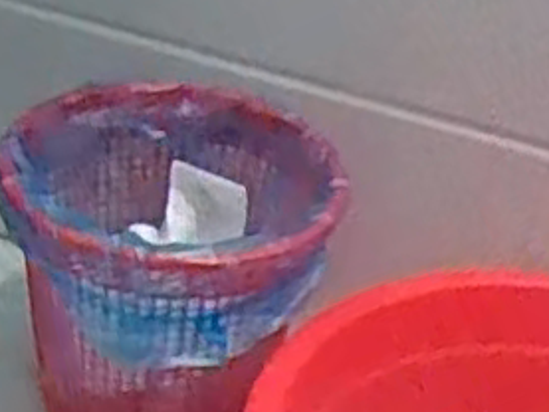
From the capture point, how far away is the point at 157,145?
1.009 metres

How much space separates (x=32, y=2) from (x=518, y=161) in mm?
433

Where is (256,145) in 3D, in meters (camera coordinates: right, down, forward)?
(-0.015, -0.050, 1.010)

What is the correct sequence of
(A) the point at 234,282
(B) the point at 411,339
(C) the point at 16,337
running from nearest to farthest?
(A) the point at 234,282, (B) the point at 411,339, (C) the point at 16,337

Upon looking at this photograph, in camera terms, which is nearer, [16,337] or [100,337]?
[100,337]

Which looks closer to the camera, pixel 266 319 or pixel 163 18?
pixel 266 319

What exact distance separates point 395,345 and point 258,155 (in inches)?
7.81

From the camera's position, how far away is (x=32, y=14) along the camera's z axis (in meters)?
1.076

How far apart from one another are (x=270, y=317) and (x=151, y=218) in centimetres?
20.9

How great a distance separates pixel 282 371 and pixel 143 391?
139mm

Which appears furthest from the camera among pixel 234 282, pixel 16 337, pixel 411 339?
pixel 16 337

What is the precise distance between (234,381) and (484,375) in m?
0.197

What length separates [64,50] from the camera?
1103 mm

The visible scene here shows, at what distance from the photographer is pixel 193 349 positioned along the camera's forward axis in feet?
2.790

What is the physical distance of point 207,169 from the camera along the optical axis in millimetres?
1026

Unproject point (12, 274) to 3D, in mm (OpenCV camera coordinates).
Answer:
(-246, 64, 1142)

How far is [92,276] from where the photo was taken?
83.4 centimetres

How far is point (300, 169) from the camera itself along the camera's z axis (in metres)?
1.004

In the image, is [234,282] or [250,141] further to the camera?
[250,141]

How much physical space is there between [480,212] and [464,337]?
0.104 metres

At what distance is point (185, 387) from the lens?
928 mm

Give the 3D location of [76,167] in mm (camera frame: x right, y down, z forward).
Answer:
(-163, -32, 999)

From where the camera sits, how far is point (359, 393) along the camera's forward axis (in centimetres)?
89.3
